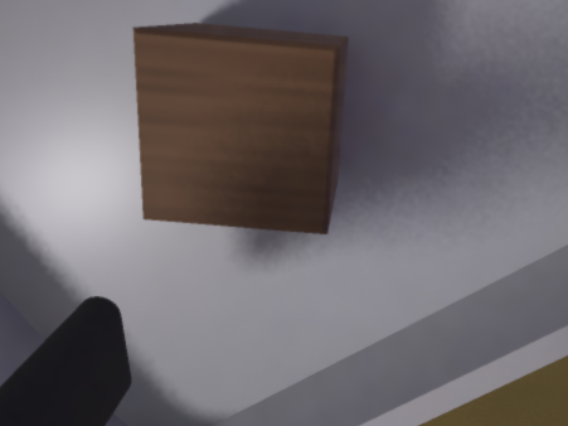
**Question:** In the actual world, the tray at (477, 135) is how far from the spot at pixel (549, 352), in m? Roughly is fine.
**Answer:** 0.05 m.

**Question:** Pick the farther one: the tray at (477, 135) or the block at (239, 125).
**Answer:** The tray.

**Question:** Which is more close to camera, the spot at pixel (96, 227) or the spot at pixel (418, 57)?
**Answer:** The spot at pixel (418, 57).

